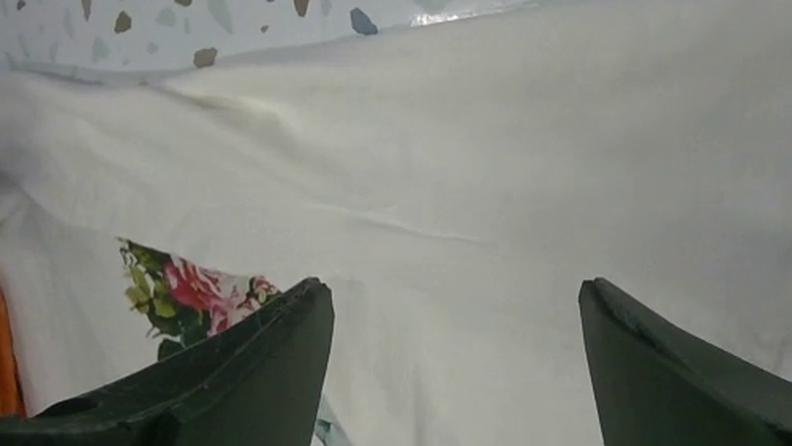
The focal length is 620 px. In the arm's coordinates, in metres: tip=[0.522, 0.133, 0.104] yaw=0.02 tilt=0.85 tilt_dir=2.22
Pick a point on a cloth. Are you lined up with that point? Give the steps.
Cloth: pixel (677, 141)
Where the gripper would land if lowered straight down: (595, 218)
Offset right in the picture ~ 0.028 m
Offset up in the picture ~ 0.029 m
Picture right, in the arm's axes = (cos(yaw), sin(yaw)) = (cos(0.02), sin(0.02)) = (1.000, 0.020)
Picture up, in the arm's axes = (-sin(yaw), cos(yaw)) = (-0.020, 1.000)
Move = offset right * picture right + offset up * picture up = 0.028 * (1.000, 0.020) + 0.029 * (-0.020, 1.000) = (0.027, 0.030) m
New position = tip + move = (0.522, 0.133) + (0.027, 0.030) = (0.549, 0.163) m
Length of the move = sqrt(0.027**2 + 0.030**2) = 0.040 m
Lined up (within 0.02 m)? 0.040 >= 0.02, so no
